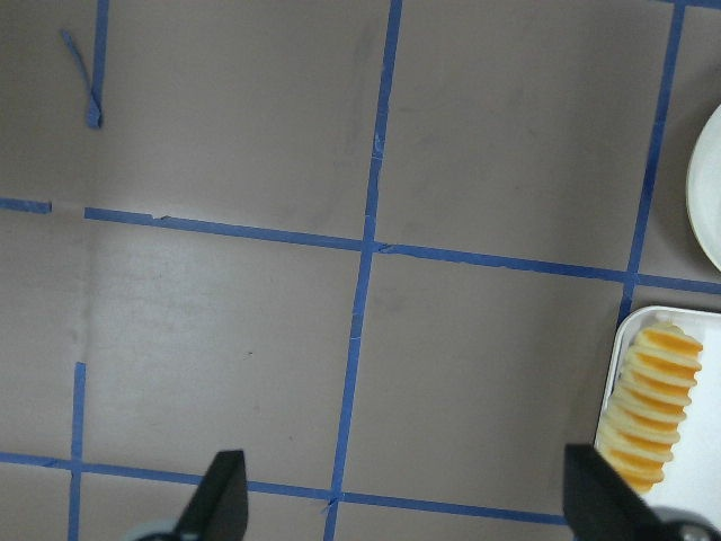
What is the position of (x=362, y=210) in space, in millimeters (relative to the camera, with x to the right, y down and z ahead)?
(-5, -50, 457)

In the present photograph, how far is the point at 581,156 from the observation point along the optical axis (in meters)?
0.45

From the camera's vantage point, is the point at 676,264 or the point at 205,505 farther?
the point at 676,264

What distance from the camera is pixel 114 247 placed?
460 millimetres

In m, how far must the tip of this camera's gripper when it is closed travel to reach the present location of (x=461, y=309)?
0.32

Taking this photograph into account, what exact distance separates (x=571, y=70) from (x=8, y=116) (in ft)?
1.58

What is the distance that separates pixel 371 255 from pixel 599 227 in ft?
0.67

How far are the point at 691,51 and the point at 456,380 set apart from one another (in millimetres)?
348

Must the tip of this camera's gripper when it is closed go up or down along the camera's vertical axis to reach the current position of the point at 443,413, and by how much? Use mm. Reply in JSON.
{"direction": "down", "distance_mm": 75}

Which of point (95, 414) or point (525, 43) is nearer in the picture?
point (525, 43)

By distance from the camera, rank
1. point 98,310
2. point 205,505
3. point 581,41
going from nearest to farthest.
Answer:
point 205,505 < point 581,41 < point 98,310

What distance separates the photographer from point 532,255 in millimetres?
463

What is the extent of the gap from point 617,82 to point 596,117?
0.110 ft

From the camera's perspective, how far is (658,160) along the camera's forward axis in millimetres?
452

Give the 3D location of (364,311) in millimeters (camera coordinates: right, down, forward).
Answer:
(-3, 40, 469)

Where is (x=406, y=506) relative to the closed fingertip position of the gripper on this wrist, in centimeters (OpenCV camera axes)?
(2.6, 16.9, 33.7)

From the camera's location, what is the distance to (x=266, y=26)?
1.427 feet

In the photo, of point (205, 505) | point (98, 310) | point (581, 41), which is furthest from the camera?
point (98, 310)

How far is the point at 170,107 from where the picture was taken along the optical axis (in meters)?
0.44

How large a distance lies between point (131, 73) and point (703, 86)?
1.599ft

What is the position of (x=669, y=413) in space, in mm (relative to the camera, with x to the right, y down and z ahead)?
(254, 123, 436)

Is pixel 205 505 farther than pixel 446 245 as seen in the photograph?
No

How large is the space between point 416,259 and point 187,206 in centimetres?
20.6

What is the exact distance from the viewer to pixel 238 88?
442 mm

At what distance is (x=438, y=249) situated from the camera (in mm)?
462

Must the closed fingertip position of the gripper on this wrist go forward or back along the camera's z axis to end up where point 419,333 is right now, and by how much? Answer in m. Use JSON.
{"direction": "forward", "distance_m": 0.313}

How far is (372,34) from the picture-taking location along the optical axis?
1.431ft
